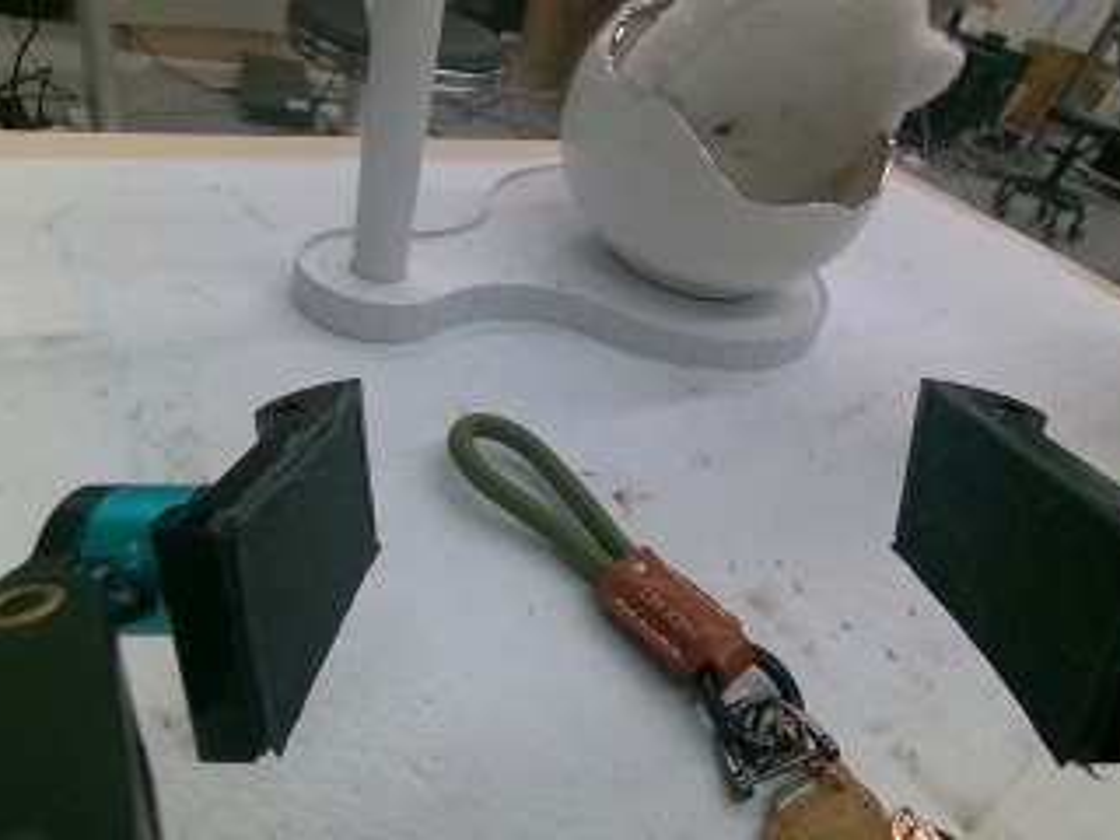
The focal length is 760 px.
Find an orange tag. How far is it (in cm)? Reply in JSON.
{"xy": [659, 603], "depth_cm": 18.7}
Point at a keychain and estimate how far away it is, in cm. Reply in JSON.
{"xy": [775, 743], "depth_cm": 17.0}
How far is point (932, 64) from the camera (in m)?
0.278
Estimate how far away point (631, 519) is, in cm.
22.6
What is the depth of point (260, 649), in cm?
7.3
